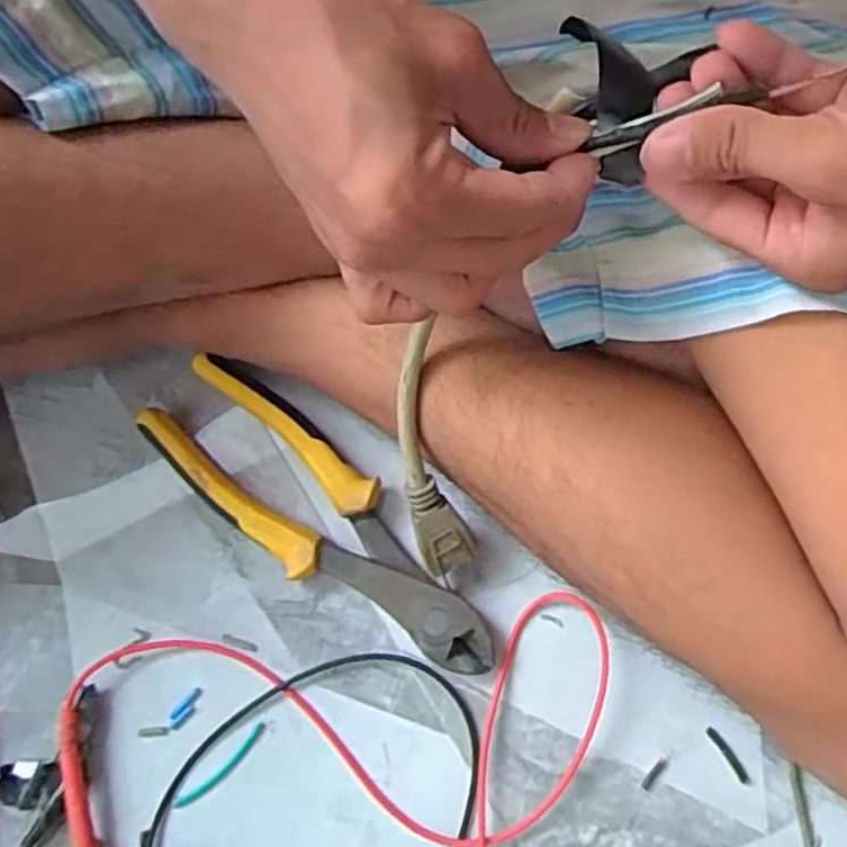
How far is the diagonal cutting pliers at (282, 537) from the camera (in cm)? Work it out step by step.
Edges: (192, 365), (489, 635)
Real span across the view: about 18.8 cm
Span in the image = sqrt((489 - 192)^2 + (635 - 365)^2) = 401 px
Focal length: about 800 px
Depth = focal length * real span / span in the image = 800 * 18.8 / 401 = 37.5 cm
